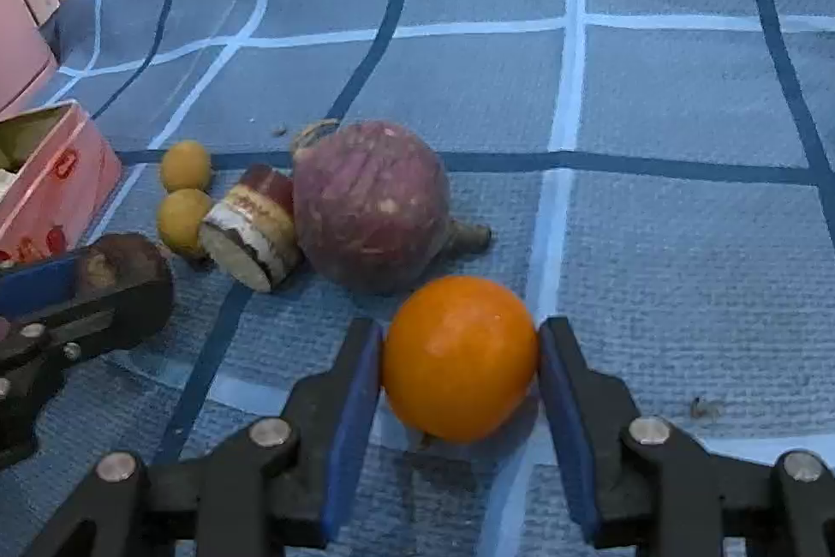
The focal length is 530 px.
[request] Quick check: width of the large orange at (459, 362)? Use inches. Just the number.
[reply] 1.3
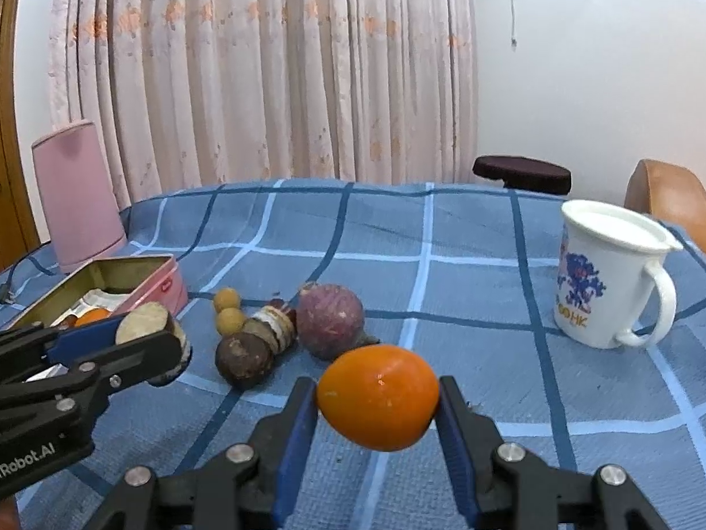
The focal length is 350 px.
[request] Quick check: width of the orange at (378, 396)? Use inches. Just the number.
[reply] 1.4
